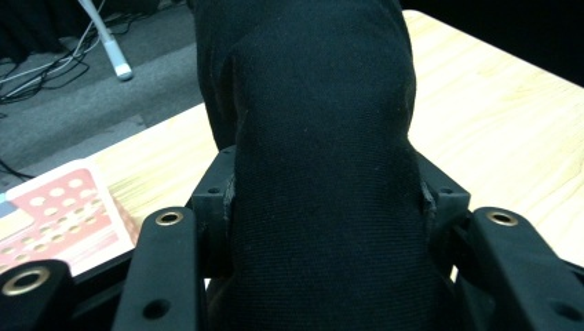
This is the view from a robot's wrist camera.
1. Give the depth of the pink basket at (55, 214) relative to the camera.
It's about 261 mm away.
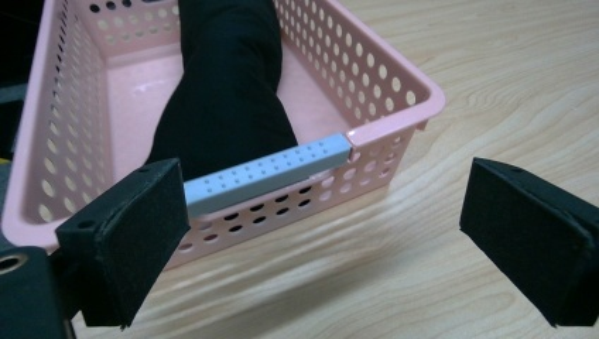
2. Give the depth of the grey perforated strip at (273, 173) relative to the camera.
It's about 133 mm away.
